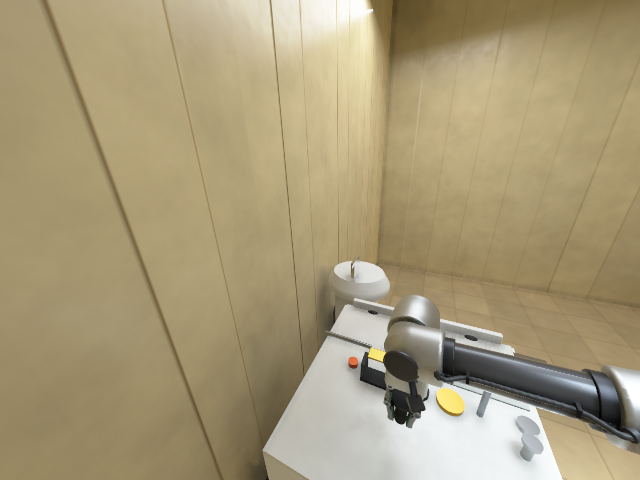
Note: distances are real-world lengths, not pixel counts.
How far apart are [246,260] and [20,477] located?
1.927ft

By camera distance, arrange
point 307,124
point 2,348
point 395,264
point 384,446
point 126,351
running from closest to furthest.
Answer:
point 2,348 < point 126,351 < point 384,446 < point 307,124 < point 395,264

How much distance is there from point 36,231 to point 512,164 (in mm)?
3040

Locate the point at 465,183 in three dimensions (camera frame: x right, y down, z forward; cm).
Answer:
(154.4, -60.0, 242.4)

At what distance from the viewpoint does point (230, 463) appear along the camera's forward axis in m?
0.88

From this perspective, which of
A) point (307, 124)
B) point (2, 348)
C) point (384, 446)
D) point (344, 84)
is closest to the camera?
point (2, 348)

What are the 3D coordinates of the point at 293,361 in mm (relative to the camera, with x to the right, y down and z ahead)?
(-145, 665, 1250)

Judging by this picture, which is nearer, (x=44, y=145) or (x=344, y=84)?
(x=44, y=145)

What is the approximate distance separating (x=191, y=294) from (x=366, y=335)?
61.9 centimetres

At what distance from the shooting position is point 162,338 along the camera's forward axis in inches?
22.45

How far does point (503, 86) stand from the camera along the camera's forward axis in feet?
6.71

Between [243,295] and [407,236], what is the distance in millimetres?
2498

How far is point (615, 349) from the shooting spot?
69.59 inches

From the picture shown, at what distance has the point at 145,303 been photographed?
52.4cm

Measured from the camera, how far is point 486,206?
2.42 m

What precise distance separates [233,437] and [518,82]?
317.1cm

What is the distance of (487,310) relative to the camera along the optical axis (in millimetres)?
2227

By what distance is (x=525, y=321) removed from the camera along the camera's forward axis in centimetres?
207.4

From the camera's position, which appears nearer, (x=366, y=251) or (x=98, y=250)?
(x=98, y=250)

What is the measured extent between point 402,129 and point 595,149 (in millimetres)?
1604

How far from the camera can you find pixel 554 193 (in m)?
2.15

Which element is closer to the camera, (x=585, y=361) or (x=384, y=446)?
(x=384, y=446)

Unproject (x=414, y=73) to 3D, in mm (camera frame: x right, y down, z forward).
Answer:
(943, -1662, 2280)
